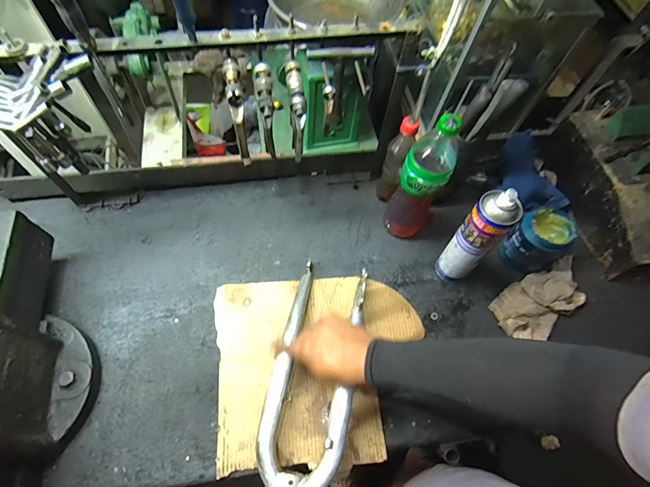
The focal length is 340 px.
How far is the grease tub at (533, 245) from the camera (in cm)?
66.7
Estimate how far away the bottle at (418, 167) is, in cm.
60.9
